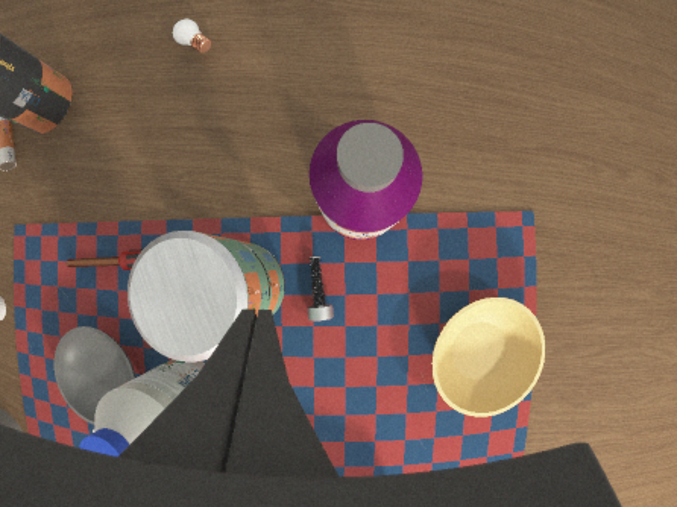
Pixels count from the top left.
Which way should you move, and how far in each direction, so you point directly at the bulb? I need it in centimeters. Answer: The move is 8.7 centimeters to the left and 11.8 centimeters up.
Relative to my fingertips, how far to the side is the bowl at pixel x=488, y=357? I need it in centimeters. Answer: That's 15.9 centimeters to the right.
remaining end effector advance to the bottle at pixel x=368, y=170? I need it in centimeters. Answer: Close to 4.8 centimeters.
fingertips to the bowl at pixel x=90, y=369 under 50 centimeters? Yes or no? Answer: Yes
After going 60 centimeters forward, am I still short of the bulb? Yes or no? Answer: No
Would a 1.6 centimeters advance of the TCP along its approach vector fall short of the can at pixel x=199, y=290? Yes or no? Answer: Yes
Would the hand remain short of the bowl at pixel x=488, y=357 following a 5.2 centimeters forward move along its axis? Yes or no? Answer: Yes
